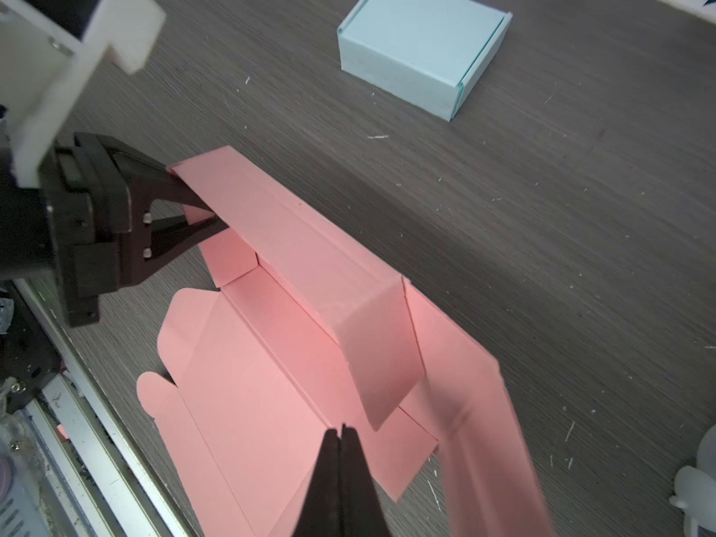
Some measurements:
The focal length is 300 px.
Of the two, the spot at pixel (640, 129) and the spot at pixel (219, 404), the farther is the spot at pixel (640, 129).
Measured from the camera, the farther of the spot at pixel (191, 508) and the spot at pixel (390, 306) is the spot at pixel (191, 508).
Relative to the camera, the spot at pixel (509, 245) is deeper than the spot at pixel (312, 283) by 17.9 cm.
